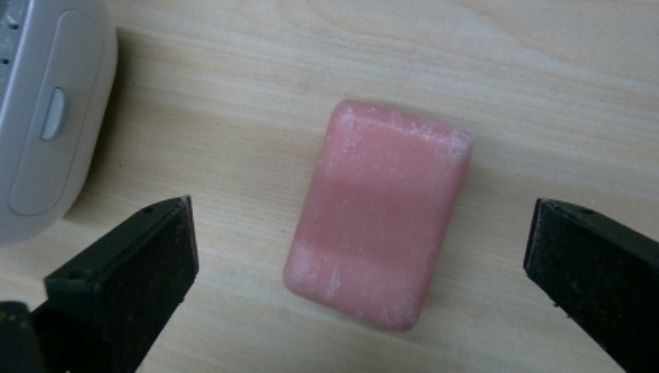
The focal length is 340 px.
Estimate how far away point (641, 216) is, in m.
0.129
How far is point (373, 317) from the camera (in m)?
0.118
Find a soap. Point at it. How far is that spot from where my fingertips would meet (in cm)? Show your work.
Where the fingertips would meet: at (355, 205), depth: about 11.2 cm
Soap: at (390, 171), depth: about 11.8 cm
Ahead = object depth - fingertip depth = 11.8 - 11.2 = 0.6 cm
Right of the fingertips: about 1.3 cm
Down from the fingertips: about -1.2 cm
Distance = sqrt(ahead^2 + right^2 + down^2) = sqrt(0.6^2 + 1.3^2 + (-1.2)^2) = 1.9 cm
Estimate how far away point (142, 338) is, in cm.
6.7
